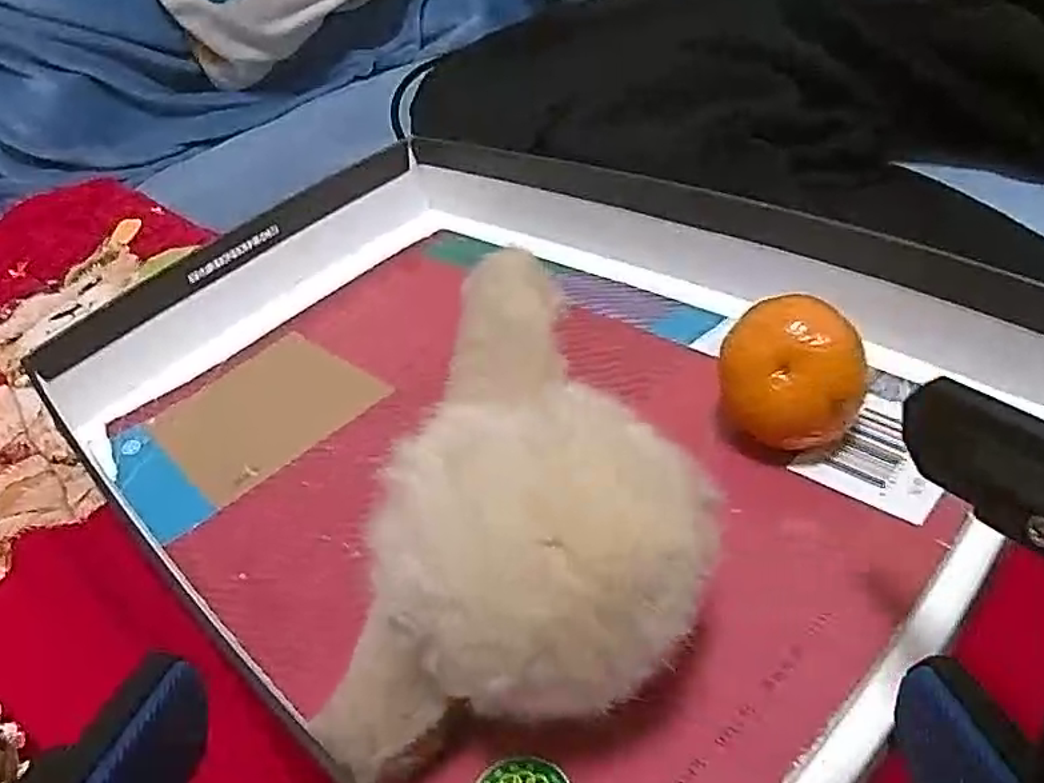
### If you set aside whichever of the plush toy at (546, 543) and the small orange at (790, 356) is farther from the camera, is the plush toy what remains?
Yes.

### Would the horizontal pixel coordinate of the centre be larger than that of the small orange at (790, 356)?
No.

### Where should a robot be, left or right of the small orange at (790, 356), to pull it away from the side edge of the picture it's nearest?
Left.

### Scrolling through this picture from its upper end, which of the plush toy or the small orange at (790, 356) do you come across first?
The small orange.

